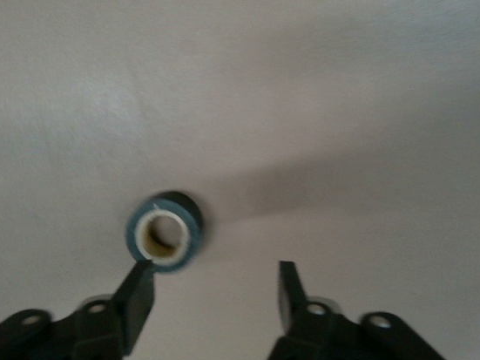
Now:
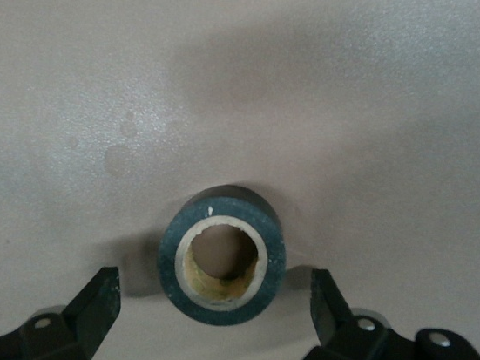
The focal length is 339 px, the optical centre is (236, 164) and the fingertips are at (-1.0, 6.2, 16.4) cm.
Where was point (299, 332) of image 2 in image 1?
[213, 284]
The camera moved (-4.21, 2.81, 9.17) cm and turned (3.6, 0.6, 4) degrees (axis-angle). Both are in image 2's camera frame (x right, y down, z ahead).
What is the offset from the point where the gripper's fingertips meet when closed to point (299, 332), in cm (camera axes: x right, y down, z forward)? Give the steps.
In image 1: (213, 284)
Lens distortion: small
Without the rotation = (213, 284) rotated by (-3.6, -0.6, -4) degrees = (218, 310)
Shift in x = 218 - 299 = -81 px
Pixels from centre = 218 - 236 = -18 px
Depth = (focal length · move right - pixels from centre · move ahead) / shift = (339 · (-4.21) - (-18) · 9.17) / (-81) = (-1427.19 - (-165.06)) / (-81) = -1262.13 / (-81) = 15.6 cm
Right of the camera = (x - centre x) · depth / focal length = (299 - 236) · 15.6 / 339 = 2.9 cm
Down from the camera = (y - centre y) · depth / focal length = (332 - 164) · 15.6 / 339 = 7.7 cm
Offset = (right, down, depth) - fingertips = (2.9, 7.7, 15.6) - (-1.0, 6.2, 16.4) = (3.9, 1.5, -0.8) cm
Is that point where the fingertips would close? maybe
